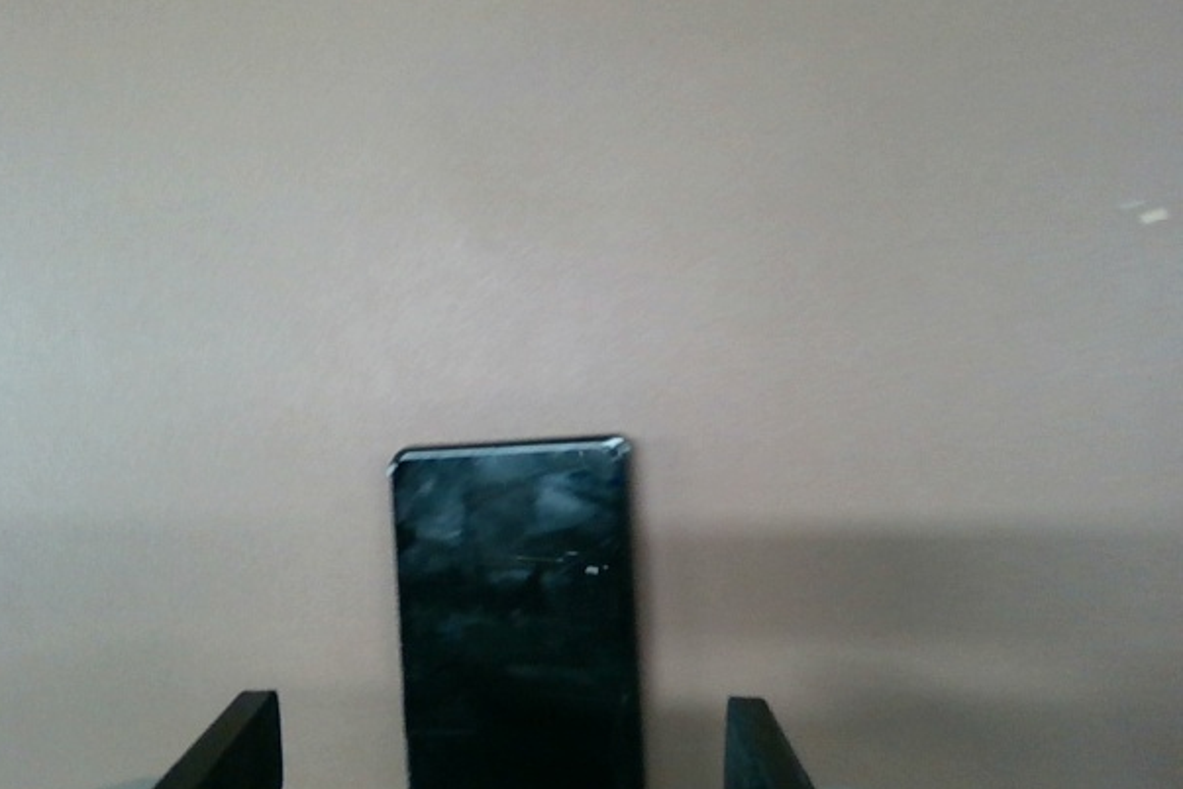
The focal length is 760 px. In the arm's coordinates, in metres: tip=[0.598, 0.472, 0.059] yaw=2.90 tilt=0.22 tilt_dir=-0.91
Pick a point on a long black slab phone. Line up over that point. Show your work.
Long black slab phone: at (516, 672)
Spot straight below the gripper: (557, 645)
Error right in the picture ≈ -0.012 m
Error up in the picture ≈ -0.008 m
Picture right, in the arm's axes = (cos(yaw), sin(yaw)) = (cos(2.90), sin(2.90)) = (-0.971, 0.239)
Picture up, in the arm's axes = (-sin(yaw), cos(yaw)) = (-0.239, -0.971)
Move = error right × picture right + error up × picture up = -0.012 × (-0.971, 0.239) + (-0.008) × (-0.239, -0.971) = (0.014, 0.005) m
Goal = tip + move = (0.598, 0.472) + (0.014, 0.005) = (0.612, 0.477) m
Length of the move = √(0.014² + 0.005²) = 0.015 m
Already lined up (within 0.02 m)? 0.015 < 0.02, so yes
